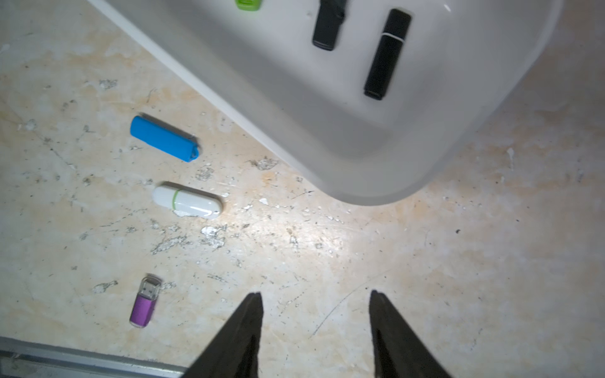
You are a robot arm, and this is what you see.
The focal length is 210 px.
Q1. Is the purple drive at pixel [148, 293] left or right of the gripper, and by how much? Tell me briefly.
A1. Maybe 155 millimeters to the left.

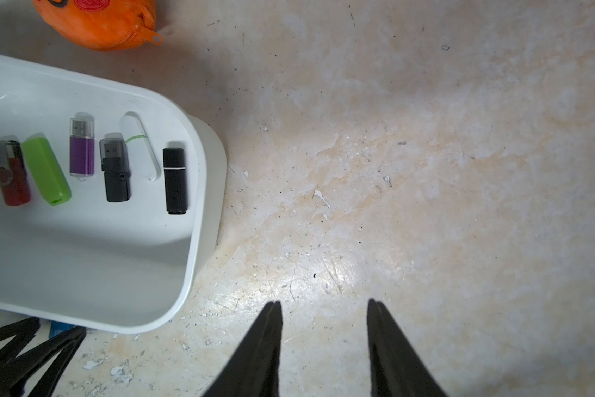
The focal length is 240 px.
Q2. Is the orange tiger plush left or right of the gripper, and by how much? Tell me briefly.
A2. Maybe 154 millimeters to the left.

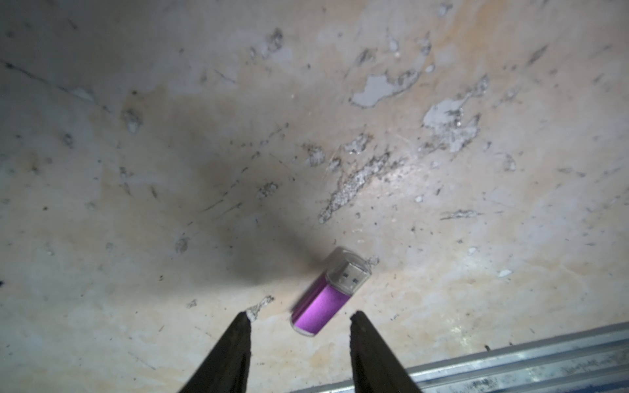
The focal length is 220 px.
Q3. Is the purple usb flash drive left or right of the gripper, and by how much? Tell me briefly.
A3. Maybe 14 millimeters to the right.

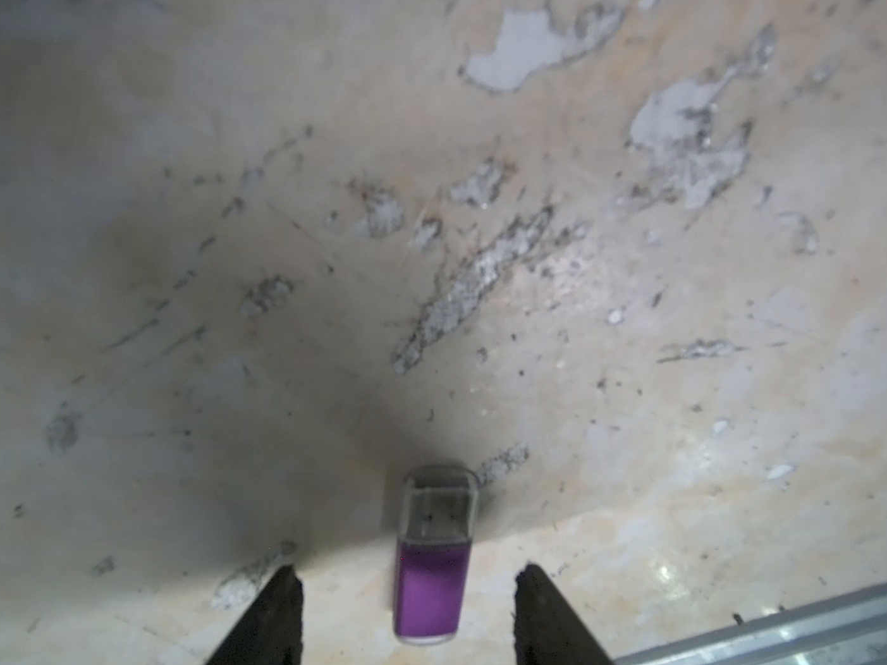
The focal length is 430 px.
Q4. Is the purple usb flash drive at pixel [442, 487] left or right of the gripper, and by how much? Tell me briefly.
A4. Maybe 4 millimeters to the right.

